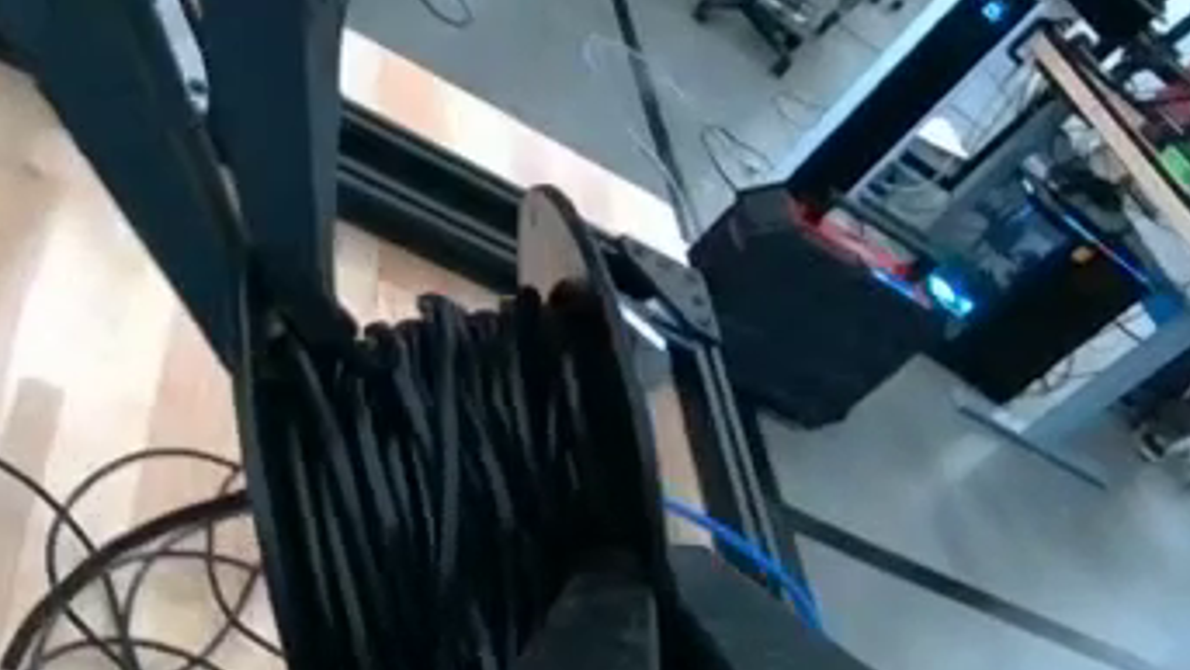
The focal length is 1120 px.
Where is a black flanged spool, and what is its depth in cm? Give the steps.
Location: (556, 331)
Edge pixels: (261, 549), (651, 449)
Size in the image = √((651 - 261)² + (549 - 449)²) = 403 px
True size ≈ 4.2 cm
Depth = focal length × true size / size in the image = 1120 × 4.2 / 403 = 11.7 cm
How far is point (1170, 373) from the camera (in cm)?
318.9
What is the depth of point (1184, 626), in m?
2.999
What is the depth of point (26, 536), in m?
0.333
